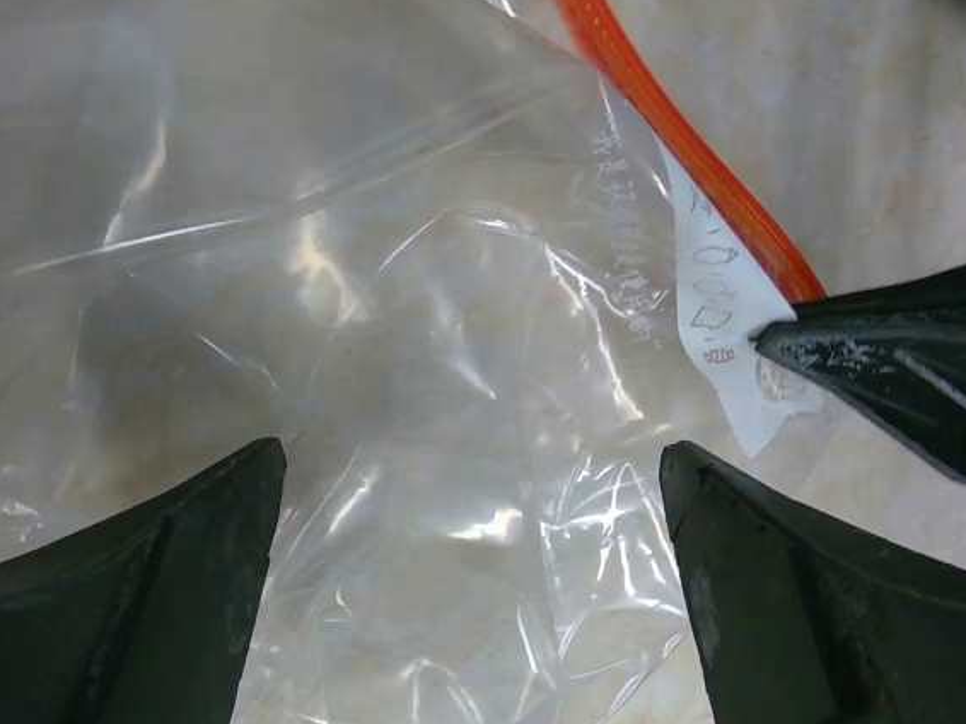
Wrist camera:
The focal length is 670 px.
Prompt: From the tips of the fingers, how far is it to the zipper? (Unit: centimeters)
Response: About 13.8cm.

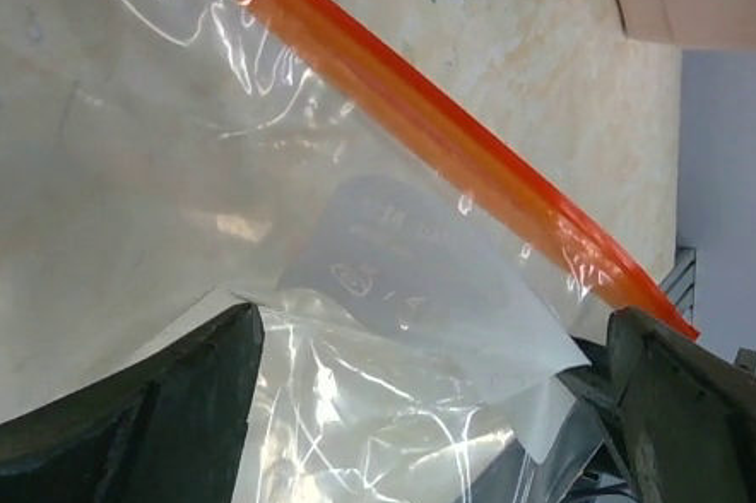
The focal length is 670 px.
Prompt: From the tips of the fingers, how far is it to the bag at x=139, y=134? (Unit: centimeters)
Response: About 13.7cm.

